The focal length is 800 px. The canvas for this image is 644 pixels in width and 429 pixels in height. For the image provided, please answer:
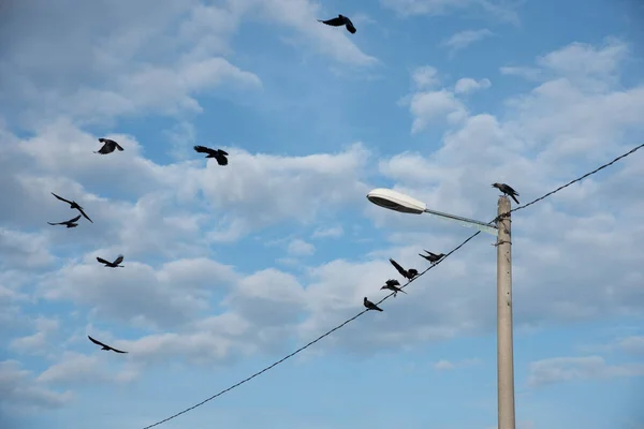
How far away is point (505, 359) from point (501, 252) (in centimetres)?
137

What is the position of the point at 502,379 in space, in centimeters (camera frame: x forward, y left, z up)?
(927, -209, -190)

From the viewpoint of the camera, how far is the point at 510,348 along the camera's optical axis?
30.7 ft

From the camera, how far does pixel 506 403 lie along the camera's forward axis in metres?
9.13

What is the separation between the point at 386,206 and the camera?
10.9 meters

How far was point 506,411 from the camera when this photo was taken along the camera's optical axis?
9.11 metres

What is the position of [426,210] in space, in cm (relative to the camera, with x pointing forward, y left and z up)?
(1063, -139, 5)

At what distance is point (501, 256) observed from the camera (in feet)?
32.6

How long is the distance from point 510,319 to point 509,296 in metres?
0.28

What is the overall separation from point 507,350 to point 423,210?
7.35ft

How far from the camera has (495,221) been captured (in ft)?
33.6

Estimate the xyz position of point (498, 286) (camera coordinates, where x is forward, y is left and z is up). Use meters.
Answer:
(9.77, -2.15, -0.88)

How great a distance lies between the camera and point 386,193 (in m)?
10.7

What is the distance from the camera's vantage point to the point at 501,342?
9.42m

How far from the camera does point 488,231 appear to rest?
10.3 meters
